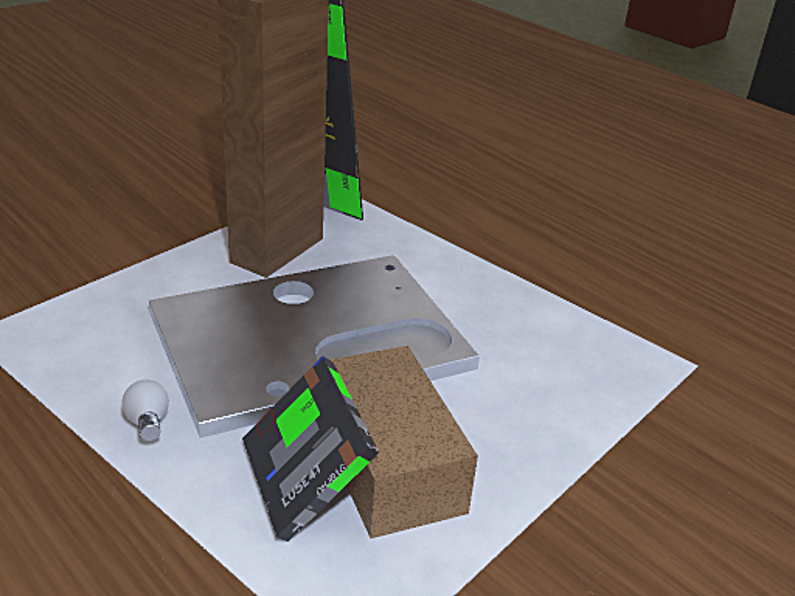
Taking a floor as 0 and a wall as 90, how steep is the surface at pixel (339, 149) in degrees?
78

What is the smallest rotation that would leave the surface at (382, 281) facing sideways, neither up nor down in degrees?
90

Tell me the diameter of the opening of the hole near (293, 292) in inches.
1.3

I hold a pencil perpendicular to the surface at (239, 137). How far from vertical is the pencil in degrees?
90

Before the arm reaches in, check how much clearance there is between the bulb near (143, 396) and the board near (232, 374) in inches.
0.5

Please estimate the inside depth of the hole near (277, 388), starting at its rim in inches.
0.3

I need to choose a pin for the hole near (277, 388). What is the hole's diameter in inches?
0.7

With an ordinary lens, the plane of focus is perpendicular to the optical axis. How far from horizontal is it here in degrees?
56

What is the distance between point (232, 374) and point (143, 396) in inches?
2.8

